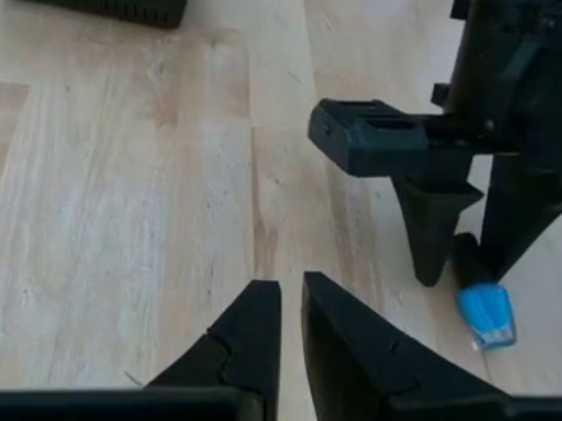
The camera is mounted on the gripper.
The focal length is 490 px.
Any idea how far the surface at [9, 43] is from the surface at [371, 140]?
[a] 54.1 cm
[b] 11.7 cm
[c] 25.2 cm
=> c
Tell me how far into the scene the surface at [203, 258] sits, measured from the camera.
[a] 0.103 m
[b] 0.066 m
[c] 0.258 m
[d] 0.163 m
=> c
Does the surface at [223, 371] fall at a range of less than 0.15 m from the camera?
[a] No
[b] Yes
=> b
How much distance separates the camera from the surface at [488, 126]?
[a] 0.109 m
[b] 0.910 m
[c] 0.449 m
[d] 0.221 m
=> d
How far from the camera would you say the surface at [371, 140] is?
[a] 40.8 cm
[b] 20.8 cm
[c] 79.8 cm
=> b
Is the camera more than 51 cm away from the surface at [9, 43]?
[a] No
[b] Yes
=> a
